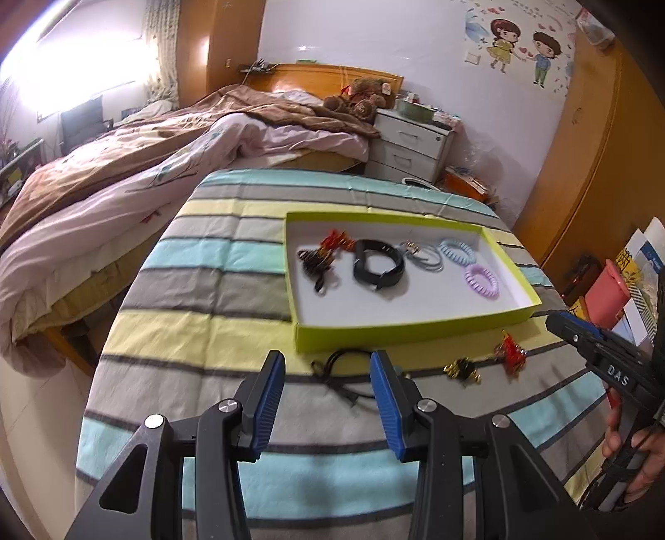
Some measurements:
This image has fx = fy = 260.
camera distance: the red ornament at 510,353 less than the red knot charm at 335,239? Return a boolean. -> true
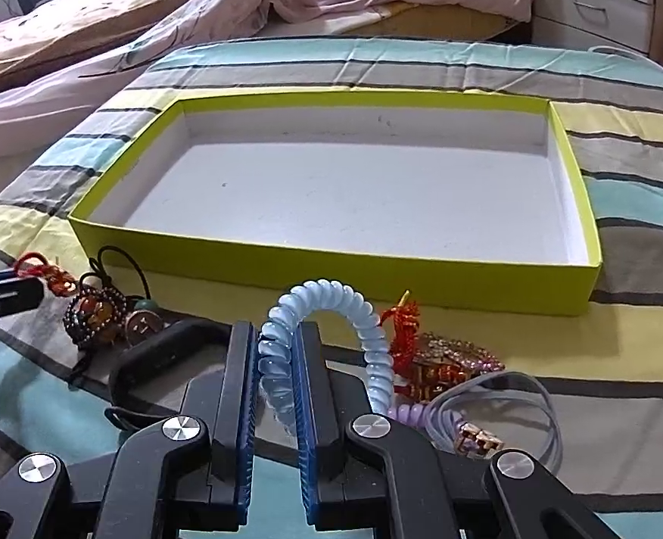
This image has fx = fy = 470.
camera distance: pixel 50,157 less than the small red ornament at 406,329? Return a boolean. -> false
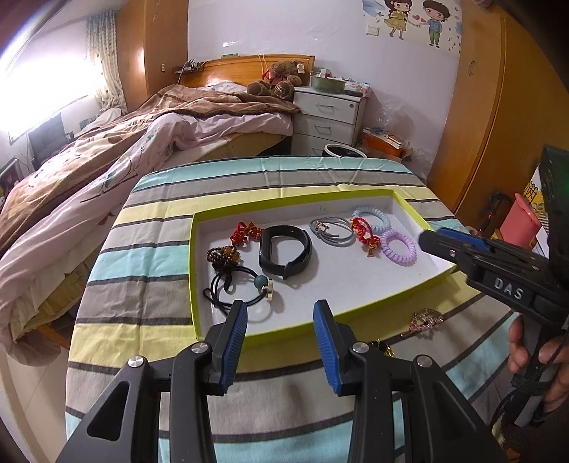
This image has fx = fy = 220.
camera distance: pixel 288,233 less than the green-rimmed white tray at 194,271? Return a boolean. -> false
